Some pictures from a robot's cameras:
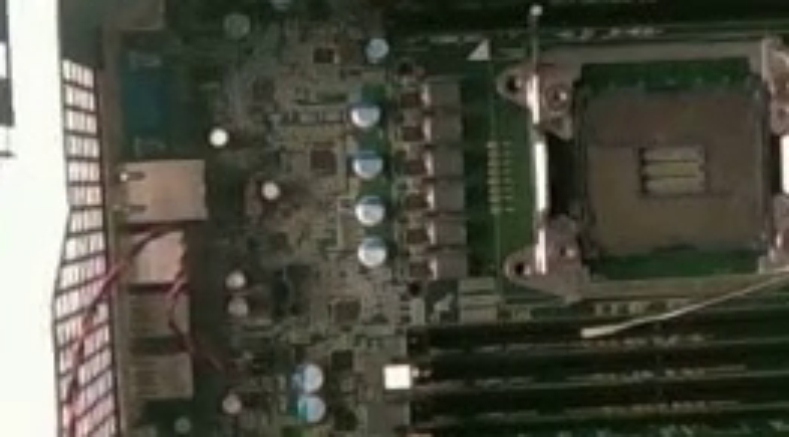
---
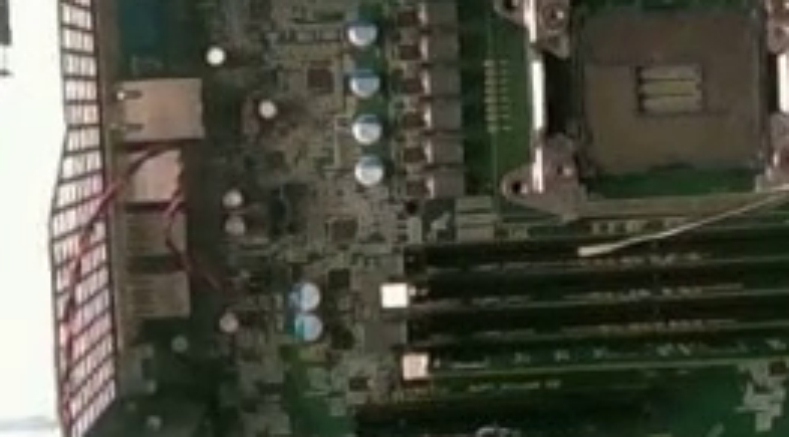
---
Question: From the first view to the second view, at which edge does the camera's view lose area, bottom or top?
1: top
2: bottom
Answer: 1

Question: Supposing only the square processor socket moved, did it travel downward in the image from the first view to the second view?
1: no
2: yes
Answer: 1

